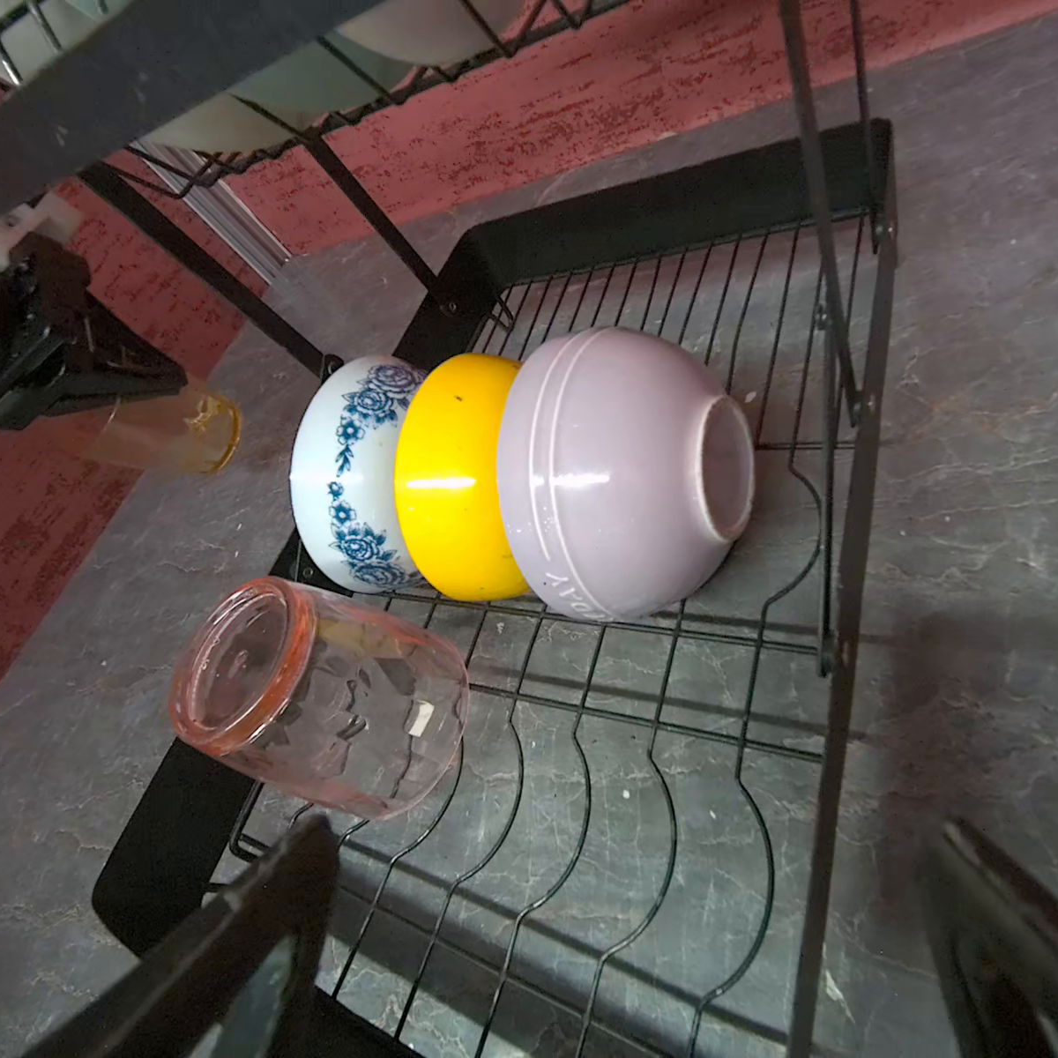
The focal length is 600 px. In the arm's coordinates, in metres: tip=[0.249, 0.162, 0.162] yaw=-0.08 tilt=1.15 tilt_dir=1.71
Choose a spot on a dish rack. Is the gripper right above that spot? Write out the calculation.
Dish rack: pixel (591, 901)
Going straight down, the gripper lands at: (802, 920)
Offset right in the image ≈ -0.081 m
Offset up in the image ≈ 0.009 m
Image right, in the arm's axes = (cos(yaw), sin(yaw)) = (cos(-0.08), sin(-0.08)) = (0.997, -0.080)
Image up, in the arm's axes = (-sin(yaw), cos(yaw)) = (0.080, 0.997)
Move = offset right × image right + offset up × image up = -0.081 × (0.997, -0.080) + 0.009 × (0.080, 0.997) = (-0.080, 0.015) m
Goal = tip + move = (0.249, 0.162) + (-0.080, 0.015) = (0.169, 0.177) m
Length of the move = √((-0.080)² + 0.015²) = 0.081 m
Lined up (within 0.02 m)? 0.081 ≥ 0.02, so no
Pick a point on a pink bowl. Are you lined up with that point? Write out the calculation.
Pink bowl: pixel (626, 438)
Going straight down, the gripper lands at: (802, 920)
Offset right in the image ≈ -0.013 m
Offset up in the image ≈ 0.122 m
Image right, in the arm's axes = (cos(yaw), sin(yaw)) = (cos(-0.08), sin(-0.08)) = (0.997, -0.080)
Image up, in the arm's axes = (-sin(yaw), cos(yaw)) = (0.080, 0.997)
Move = offset right × image right + offset up × image up = -0.013 × (0.997, -0.080) + 0.122 × (0.080, 0.997) = (-0.003, 0.123) m
Goal = tip + move = (0.249, 0.162) + (-0.003, 0.123) = (0.246, 0.285) m
Length of the move = √((-0.003)² + 0.123²) = 0.123 m
Lined up (within 0.02 m)? 0.123 ≥ 0.02, so no
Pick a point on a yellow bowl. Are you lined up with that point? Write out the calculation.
Yellow bowl: pixel (450, 435)
Going straight down, the gripper lands at: (802, 920)
Offset right in the image ≈ -0.087 m
Offset up in the image ≈ 0.151 m
Image right, in the arm's axes = (cos(yaw), sin(yaw)) = (cos(-0.08), sin(-0.08)) = (0.997, -0.080)
Image up, in the arm's axes = (-sin(yaw), cos(yaw)) = (0.080, 0.997)
Move = offset right × image right + offset up × image up = -0.087 × (0.997, -0.080) + 0.151 × (0.080, 0.997) = (-0.075, 0.158) m
Goal = tip + move = (0.249, 0.162) + (-0.075, 0.158) = (0.174, 0.320) m
Length of the move = √((-0.075)² + 0.158²) = 0.175 m
Lined up (within 0.02 m)? 0.175 ≥ 0.02, so no
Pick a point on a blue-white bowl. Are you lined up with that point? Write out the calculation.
Blue-white bowl: pixel (356, 413)
Going straight down, the gripper lands at: (802, 920)
Offset right in the image ≈ -0.141 m
Offset up in the image ≈ 0.180 m
Image right, in the arm's axes = (cos(yaw), sin(yaw)) = (cos(-0.08), sin(-0.08)) = (0.997, -0.080)
Image up, in the arm's axes = (-sin(yaw), cos(yaw)) = (0.080, 0.997)
Move = offset right × image right + offset up × image up = -0.141 × (0.997, -0.080) + 0.180 × (0.080, 0.997) = (-0.126, 0.191) m
Goal = tip + move = (0.249, 0.162) + (-0.126, 0.191) = (0.123, 0.353) m
Length of the move = √((-0.126)² + 0.191²) = 0.229 m
Lined up (within 0.02 m)? 0.229 ≥ 0.02, so no
